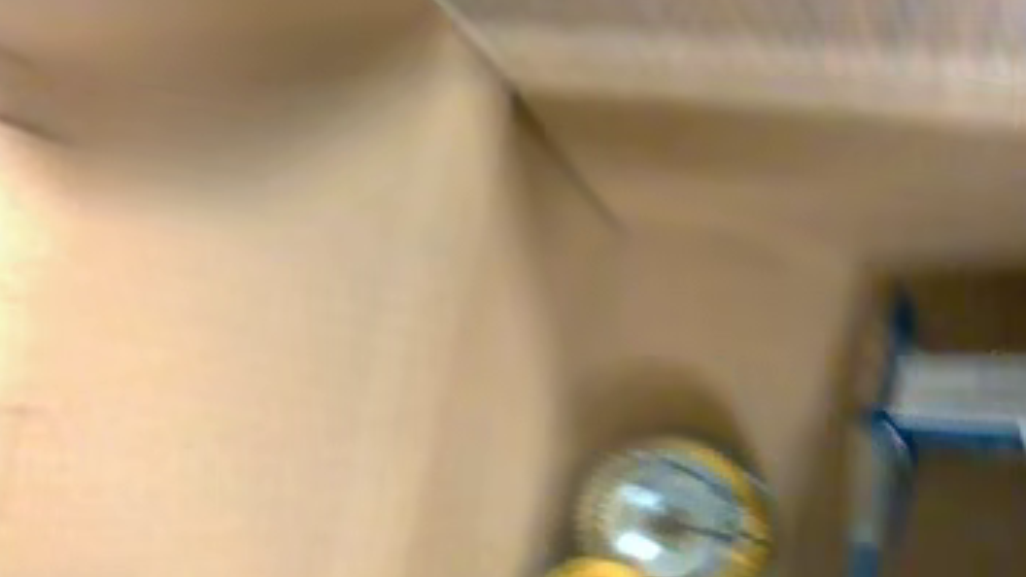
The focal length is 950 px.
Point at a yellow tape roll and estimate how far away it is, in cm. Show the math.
Location: (701, 546)
Endpoints: (598, 467), (762, 573)
Apparent span = sqrt((762 - 598)^2 + (573 - 467)^2) = 195 px
Physical span ≈ 4.6 cm
Distance from the camera = focal length * physical span / apparent span = 950 * 4.6 / 195 = 22.4 cm
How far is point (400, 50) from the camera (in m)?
0.158
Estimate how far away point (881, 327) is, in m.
0.217
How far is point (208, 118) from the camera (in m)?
0.182
